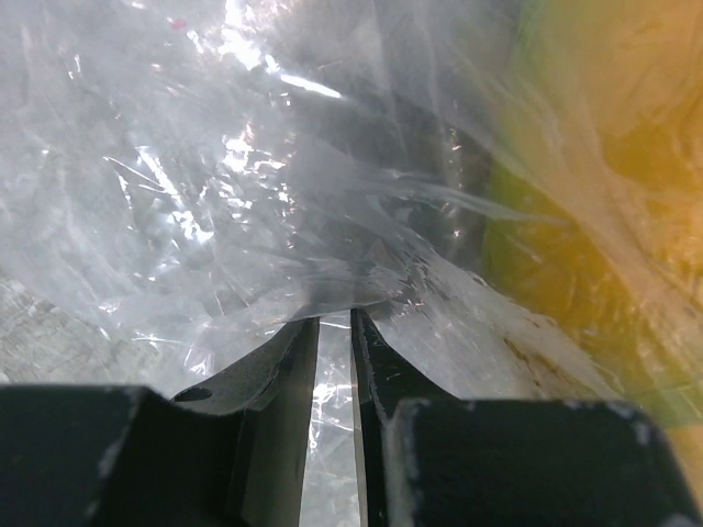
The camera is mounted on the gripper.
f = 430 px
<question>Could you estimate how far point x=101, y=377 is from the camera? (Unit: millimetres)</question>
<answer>The depth is 187 millimetres.</answer>
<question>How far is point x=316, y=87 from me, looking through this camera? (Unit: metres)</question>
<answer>Somewhere near 0.113 metres.</answer>
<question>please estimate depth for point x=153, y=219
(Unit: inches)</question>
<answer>Roughly 5.5 inches.</answer>
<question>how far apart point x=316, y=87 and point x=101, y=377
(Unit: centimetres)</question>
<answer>Best guess: 15.8 centimetres.</answer>
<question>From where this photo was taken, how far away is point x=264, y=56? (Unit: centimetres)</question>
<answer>The depth is 11.0 centimetres.</answer>
